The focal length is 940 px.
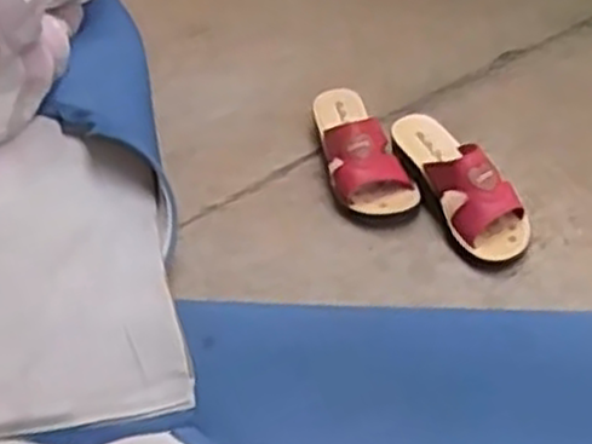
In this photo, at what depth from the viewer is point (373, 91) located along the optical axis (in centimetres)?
122.0

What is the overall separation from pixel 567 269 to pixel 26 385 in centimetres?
57.0

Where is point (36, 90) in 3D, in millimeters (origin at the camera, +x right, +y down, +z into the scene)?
(-312, -160, 1177)

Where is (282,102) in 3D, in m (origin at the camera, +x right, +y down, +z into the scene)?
(-0.016, -0.155, 1.221)

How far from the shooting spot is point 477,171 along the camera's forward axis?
987 millimetres

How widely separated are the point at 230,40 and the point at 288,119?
221 millimetres

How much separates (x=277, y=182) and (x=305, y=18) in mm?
350

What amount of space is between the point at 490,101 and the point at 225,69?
367 millimetres

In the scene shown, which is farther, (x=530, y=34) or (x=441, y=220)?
(x=530, y=34)

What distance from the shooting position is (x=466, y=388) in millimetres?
875

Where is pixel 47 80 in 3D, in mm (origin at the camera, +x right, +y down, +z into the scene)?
(-303, -174, 1192)

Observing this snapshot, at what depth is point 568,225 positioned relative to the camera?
3.362 ft

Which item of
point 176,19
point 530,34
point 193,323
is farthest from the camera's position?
point 176,19

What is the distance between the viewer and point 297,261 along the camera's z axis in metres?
1.039

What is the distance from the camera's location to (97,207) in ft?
3.550

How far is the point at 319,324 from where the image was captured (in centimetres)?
94.2

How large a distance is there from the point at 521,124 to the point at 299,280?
1.168 ft

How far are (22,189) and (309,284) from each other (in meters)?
0.377

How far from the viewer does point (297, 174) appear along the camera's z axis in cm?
113.4

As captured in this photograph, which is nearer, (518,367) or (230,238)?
(518,367)

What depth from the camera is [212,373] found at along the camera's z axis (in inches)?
36.82

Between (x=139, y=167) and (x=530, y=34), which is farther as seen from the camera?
(x=530, y=34)

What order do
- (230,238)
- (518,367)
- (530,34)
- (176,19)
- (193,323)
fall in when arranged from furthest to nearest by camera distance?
1. (176,19)
2. (530,34)
3. (230,238)
4. (193,323)
5. (518,367)
